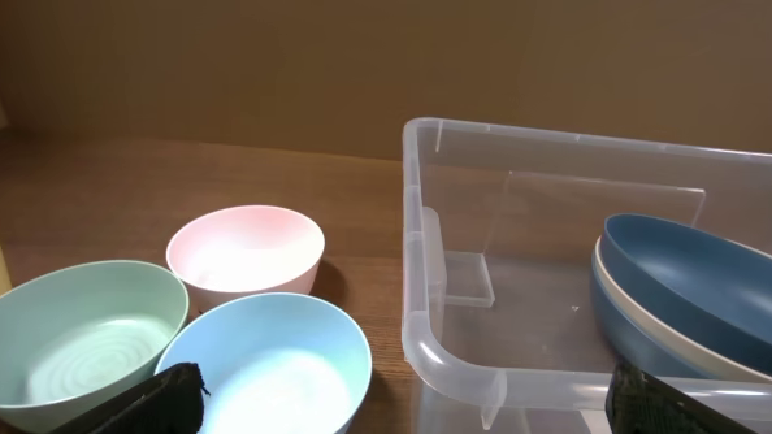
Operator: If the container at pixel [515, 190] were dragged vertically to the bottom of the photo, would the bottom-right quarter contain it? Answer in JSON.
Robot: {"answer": "yes"}
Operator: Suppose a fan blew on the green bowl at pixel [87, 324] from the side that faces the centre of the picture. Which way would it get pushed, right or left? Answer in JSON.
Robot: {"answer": "left"}
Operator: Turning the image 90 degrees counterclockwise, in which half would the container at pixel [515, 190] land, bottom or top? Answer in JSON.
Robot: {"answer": "top"}
